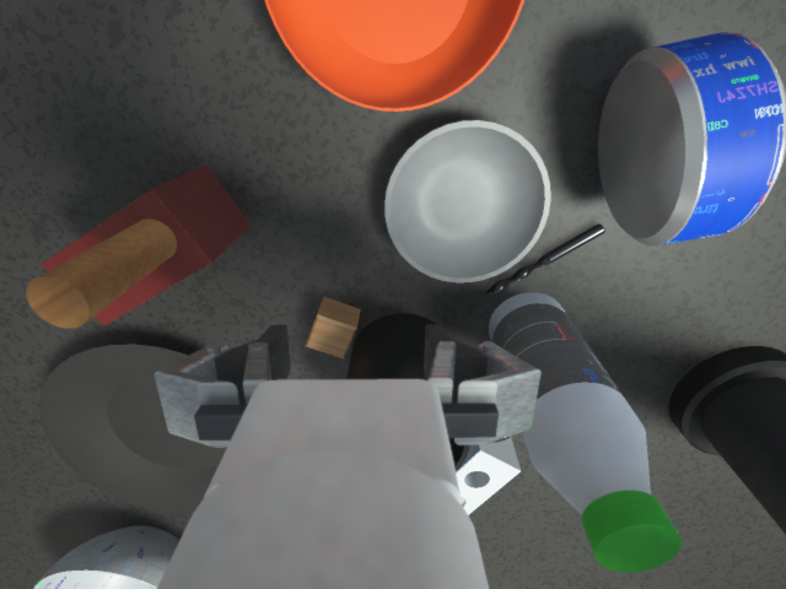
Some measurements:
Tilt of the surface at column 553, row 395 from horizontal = 90°
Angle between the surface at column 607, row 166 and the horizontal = 90°
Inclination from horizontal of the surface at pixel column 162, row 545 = 55°
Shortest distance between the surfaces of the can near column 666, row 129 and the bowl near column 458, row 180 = 3.1 centimeters
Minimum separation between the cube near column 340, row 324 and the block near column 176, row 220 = 6.4 centimeters
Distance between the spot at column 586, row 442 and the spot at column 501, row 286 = 11.5 centimeters
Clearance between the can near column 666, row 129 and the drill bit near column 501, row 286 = 1.8 centimeters
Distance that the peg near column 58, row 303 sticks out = 6.2 centimeters
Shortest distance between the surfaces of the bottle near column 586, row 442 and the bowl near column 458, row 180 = 3.1 centimeters
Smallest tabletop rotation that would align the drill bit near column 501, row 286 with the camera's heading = 52°
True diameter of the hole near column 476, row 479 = 1.9 centimeters
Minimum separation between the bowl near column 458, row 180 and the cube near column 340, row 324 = 5.4 centimeters
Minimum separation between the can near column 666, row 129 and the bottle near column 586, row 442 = 5.9 centimeters
